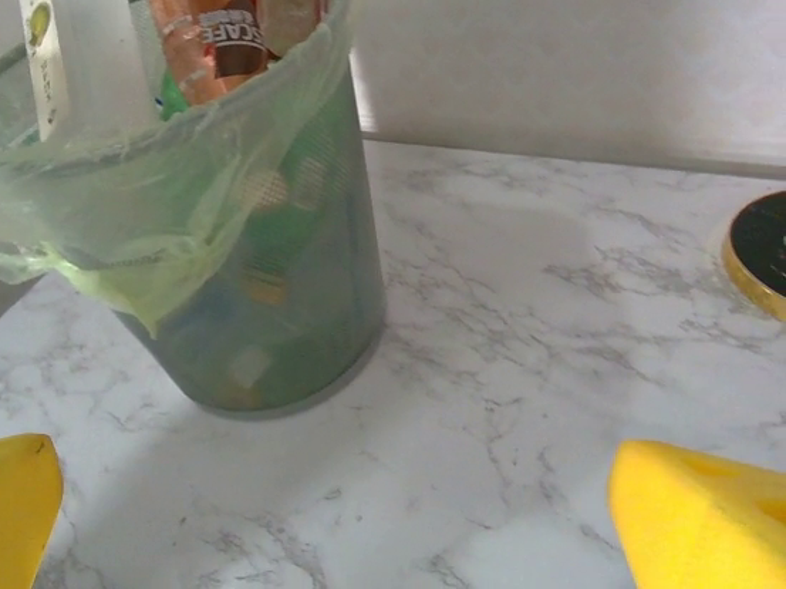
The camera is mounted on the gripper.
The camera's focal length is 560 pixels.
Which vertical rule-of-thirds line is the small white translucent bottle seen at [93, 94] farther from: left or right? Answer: right
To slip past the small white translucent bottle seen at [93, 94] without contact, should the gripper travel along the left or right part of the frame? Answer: right
